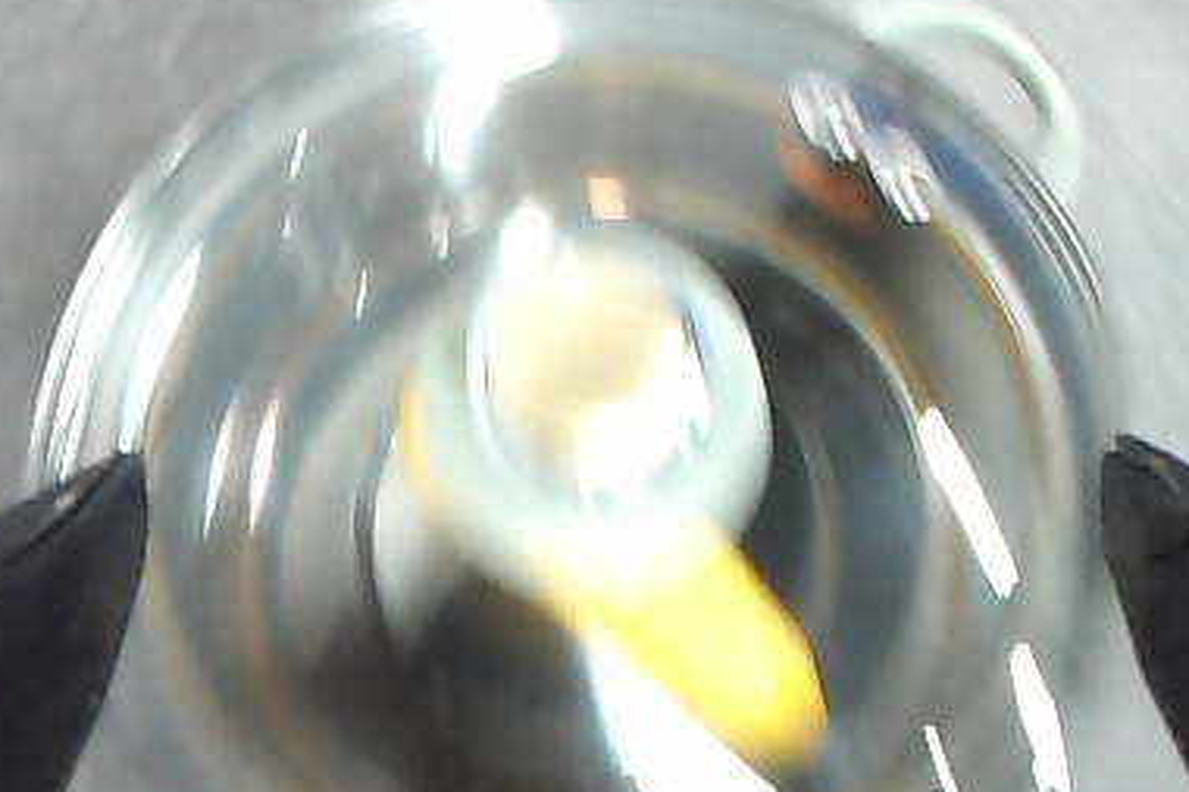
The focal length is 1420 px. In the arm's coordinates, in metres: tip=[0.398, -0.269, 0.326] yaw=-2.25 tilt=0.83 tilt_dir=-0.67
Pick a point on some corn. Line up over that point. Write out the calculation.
Corn: pixel (680, 627)
Where the gripper would land: (640, 770)
Gap right in the picture ≈ 0.010 m
Gap up in the picture ≈ 0.030 m
Picture right, in the arm's axes = (cos(yaw), sin(yaw)) = (cos(-2.25), sin(-2.25)) = (-0.628, -0.778)
Picture up, in the arm's axes = (-sin(yaw), cos(yaw)) = (0.778, -0.628)
Move = gap right * picture right + gap up * picture up = 0.010 * (-0.628, -0.778) + 0.030 * (0.778, -0.628) = (0.017, -0.027) m
New position = tip + move = (0.398, -0.269) + (0.017, -0.027) = (0.415, -0.296) m
Distance to move = sqrt(0.017^2 + (-0.027)^2) = 0.032 m
Lined up before the move (within 0.02 m)? 0.032 >= 0.02, so no
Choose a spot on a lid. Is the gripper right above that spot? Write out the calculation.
Lid: pixel (226, 396)
Where the gripper would land: (640, 770)
Gap right in the picture ≈ -0.104 m
Gap up in the picture ≈ 0.084 m
Picture right, in the arm's axes = (cos(yaw), sin(yaw)) = (cos(-2.25), sin(-2.25)) = (-0.628, -0.778)
Picture up, in the arm's axes = (-sin(yaw), cos(yaw)) = (0.778, -0.628)
Move = gap right * picture right + gap up * picture up = -0.104 * (-0.628, -0.778) + 0.084 * (0.778, -0.628) = (0.131, 0.028) m
New position = tip + move = (0.398, -0.269) + (0.131, 0.028) = (0.529, -0.241) m
Distance to move = sqrt(0.131^2 + 0.028^2) = 0.134 m
Lined up (within 0.02 m)? 0.134 >= 0.02, so no
